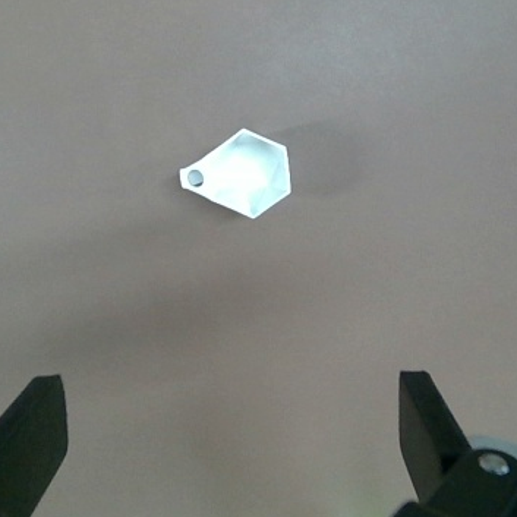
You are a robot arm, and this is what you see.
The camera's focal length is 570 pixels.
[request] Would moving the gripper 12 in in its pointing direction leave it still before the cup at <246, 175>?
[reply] yes
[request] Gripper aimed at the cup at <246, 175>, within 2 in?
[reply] yes
